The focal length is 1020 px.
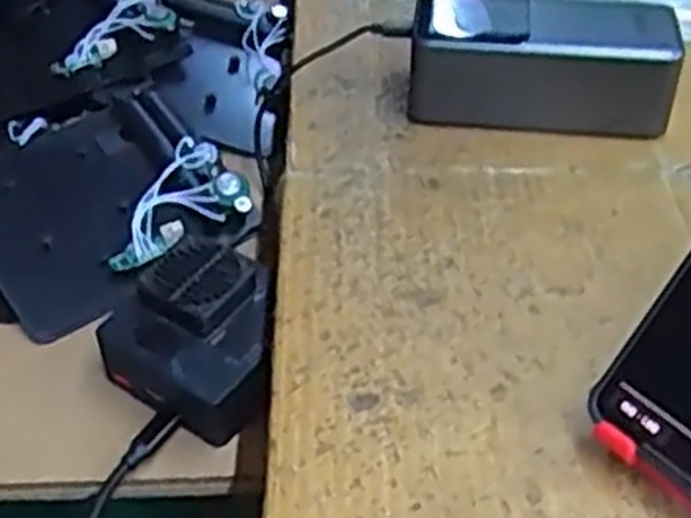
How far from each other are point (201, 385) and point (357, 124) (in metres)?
0.17

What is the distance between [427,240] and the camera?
45.4 cm

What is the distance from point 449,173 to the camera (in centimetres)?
48.9

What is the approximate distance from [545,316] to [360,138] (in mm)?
145

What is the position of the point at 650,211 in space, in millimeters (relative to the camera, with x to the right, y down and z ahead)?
(140, -22, 467)

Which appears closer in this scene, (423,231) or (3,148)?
(423,231)

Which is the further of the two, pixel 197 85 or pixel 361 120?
pixel 197 85

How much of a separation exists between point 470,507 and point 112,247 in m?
0.24

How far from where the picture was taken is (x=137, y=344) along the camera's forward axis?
0.44m

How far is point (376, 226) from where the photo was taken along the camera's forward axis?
460 millimetres

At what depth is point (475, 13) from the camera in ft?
1.67

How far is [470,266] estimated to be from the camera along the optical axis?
0.44 metres

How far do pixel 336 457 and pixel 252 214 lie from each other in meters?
0.19

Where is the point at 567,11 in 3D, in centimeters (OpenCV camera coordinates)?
(11.2, -12.4, 51.0)

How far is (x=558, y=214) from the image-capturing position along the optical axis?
0.47 metres

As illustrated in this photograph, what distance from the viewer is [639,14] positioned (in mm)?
510

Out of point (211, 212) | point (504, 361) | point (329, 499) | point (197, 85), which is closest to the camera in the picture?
point (329, 499)

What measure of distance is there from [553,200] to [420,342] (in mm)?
112

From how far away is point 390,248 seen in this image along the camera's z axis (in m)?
0.45

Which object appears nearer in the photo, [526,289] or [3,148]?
[526,289]

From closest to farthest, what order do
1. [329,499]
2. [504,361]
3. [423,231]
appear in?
[329,499], [504,361], [423,231]

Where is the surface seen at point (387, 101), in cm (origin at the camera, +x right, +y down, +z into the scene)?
(2.2, -8.4, 53.8)

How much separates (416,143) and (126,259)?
6.14 inches
